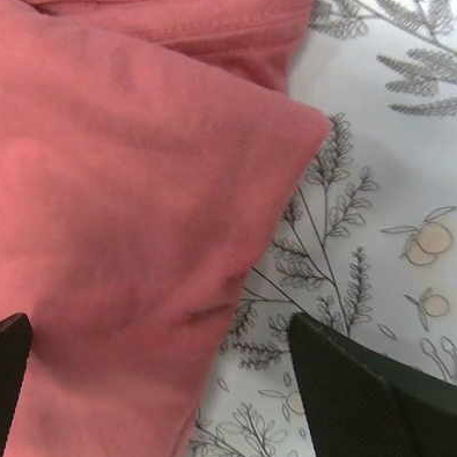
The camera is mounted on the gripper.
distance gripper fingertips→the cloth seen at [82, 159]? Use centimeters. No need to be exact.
6
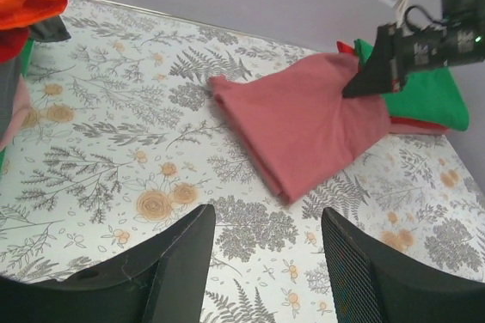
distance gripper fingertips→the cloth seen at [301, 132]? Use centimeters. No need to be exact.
39
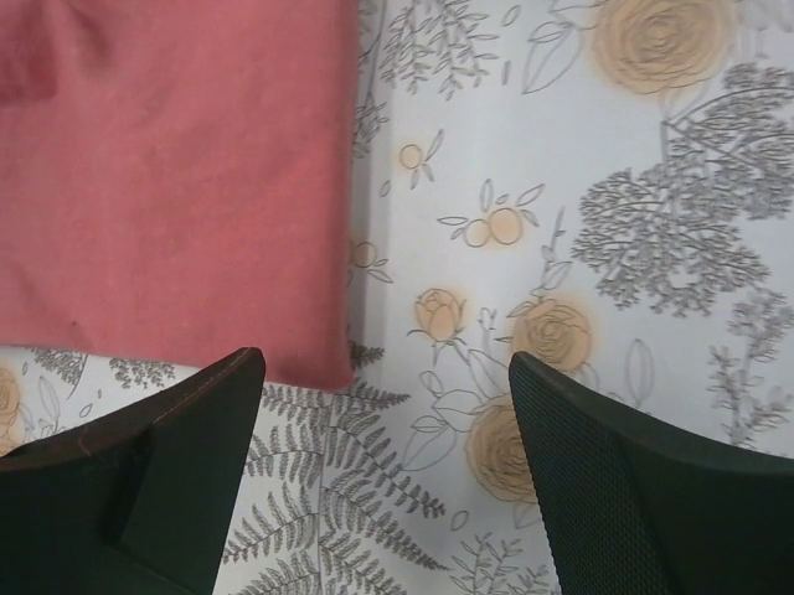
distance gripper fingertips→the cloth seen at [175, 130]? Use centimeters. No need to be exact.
11
